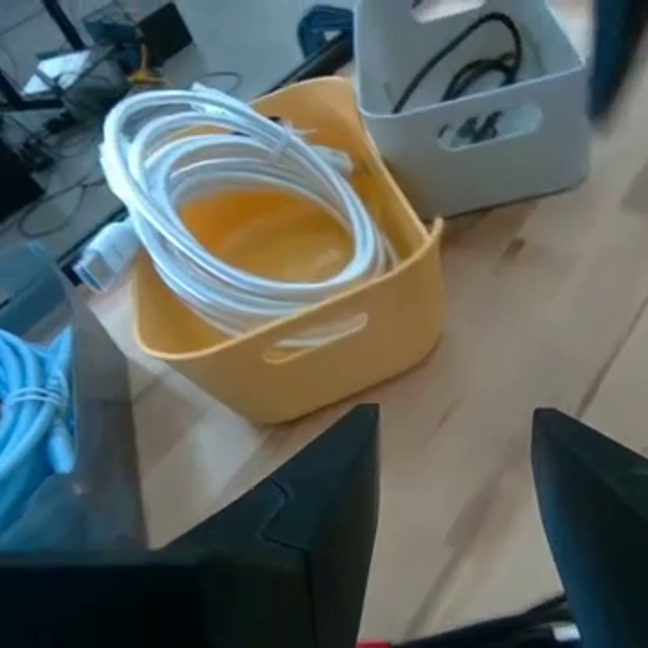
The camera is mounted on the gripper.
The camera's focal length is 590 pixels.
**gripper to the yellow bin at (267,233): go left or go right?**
Left.

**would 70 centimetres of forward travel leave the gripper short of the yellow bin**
No.

